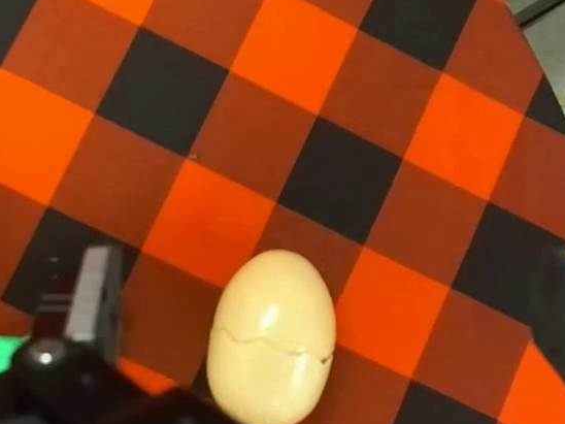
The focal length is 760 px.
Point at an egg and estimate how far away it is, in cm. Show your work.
Position in the image: (274, 322)
Opposite edges: (213, 326), (332, 354)
Size in the image = sqrt((332 - 213)^2 + (354 - 326)^2) = 122 px
True size ≈ 4.3 cm
Depth = focal length * true size / size in the image = 760 * 4.3 / 122 = 26.8 cm
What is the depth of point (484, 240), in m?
0.324
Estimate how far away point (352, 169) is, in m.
0.318
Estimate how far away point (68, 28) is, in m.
0.306
